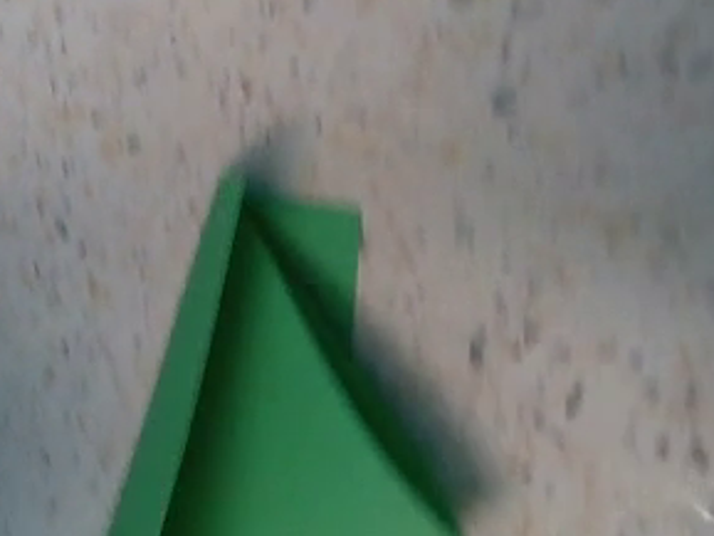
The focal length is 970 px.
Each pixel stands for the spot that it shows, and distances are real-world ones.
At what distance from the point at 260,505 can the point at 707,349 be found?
83 millimetres

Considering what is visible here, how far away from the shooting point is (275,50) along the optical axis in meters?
0.164

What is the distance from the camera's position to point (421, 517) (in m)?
0.151

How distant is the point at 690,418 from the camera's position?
0.130 m

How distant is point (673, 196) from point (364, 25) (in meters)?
0.055

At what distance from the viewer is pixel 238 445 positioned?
0.174 meters

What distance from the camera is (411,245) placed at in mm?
152

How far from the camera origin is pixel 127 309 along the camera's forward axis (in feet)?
0.626

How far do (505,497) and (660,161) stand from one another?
0.177 feet

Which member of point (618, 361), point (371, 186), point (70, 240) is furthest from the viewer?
point (70, 240)

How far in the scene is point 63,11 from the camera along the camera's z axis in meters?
0.194

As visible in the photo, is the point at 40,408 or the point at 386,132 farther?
the point at 40,408

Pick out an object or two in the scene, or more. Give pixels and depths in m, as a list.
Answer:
- plane [280, 433]: 0.168 m

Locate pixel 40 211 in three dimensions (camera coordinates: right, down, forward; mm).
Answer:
(-68, -12, 204)

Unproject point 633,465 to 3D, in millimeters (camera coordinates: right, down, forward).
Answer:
(38, 27, 134)

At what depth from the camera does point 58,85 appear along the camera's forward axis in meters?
0.197

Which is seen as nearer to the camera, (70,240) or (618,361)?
(618,361)
